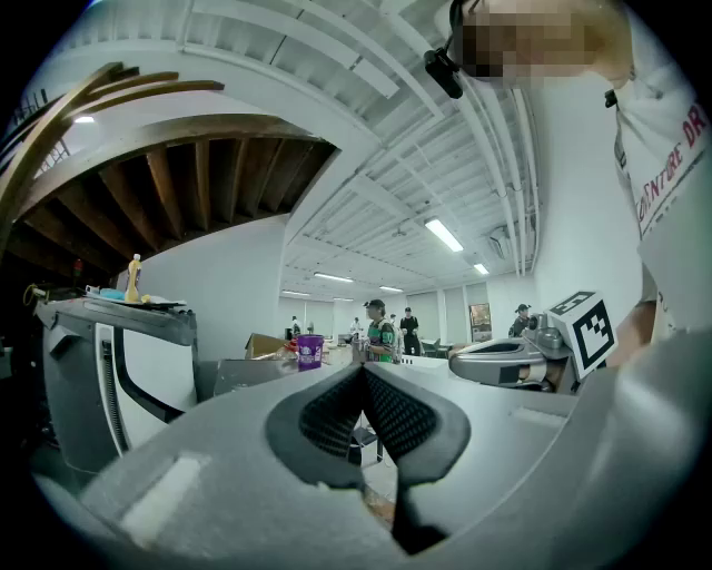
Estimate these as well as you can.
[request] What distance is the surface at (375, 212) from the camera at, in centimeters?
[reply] 229.8 centimeters
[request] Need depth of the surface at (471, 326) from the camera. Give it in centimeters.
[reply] 449.1 centimeters
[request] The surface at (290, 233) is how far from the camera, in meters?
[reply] 2.381 meters
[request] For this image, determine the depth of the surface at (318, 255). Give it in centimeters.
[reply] 371.2 centimeters
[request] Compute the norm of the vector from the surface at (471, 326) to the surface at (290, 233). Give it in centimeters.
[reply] 539.6 centimeters
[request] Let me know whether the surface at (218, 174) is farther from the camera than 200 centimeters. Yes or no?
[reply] no
